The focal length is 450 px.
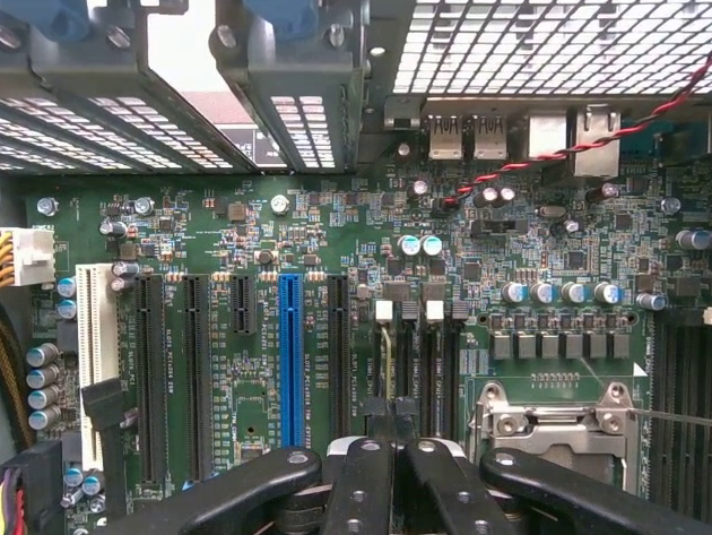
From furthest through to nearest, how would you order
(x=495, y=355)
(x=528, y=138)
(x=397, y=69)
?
(x=495, y=355) → (x=528, y=138) → (x=397, y=69)

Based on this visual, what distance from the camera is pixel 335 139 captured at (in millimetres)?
140

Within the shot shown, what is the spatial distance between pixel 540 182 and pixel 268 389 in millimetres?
153

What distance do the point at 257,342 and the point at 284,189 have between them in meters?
0.069

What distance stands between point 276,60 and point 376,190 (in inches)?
4.48

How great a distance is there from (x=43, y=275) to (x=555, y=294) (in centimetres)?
22.4

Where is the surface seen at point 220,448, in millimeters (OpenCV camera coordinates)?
(-61, 82, 200)

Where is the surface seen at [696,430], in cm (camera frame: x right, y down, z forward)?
(15.8, 7.6, 20.3)

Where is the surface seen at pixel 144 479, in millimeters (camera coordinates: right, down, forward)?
(-93, 93, 192)

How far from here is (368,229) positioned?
198 millimetres

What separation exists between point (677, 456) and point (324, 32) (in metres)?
0.233

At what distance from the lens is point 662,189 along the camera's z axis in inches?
7.82

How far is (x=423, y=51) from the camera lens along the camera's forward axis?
0.412ft

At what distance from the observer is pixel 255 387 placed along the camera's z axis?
200 millimetres

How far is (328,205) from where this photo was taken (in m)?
0.197

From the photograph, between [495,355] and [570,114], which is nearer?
[570,114]

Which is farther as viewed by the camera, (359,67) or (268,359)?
(268,359)

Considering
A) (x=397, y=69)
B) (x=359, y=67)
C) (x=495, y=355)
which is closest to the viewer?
(x=359, y=67)

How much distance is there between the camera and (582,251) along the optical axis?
199 millimetres

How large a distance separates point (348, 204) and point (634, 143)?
128 mm

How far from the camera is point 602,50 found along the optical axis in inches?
4.95

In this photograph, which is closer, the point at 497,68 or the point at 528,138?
the point at 497,68

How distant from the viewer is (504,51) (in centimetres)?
12.5
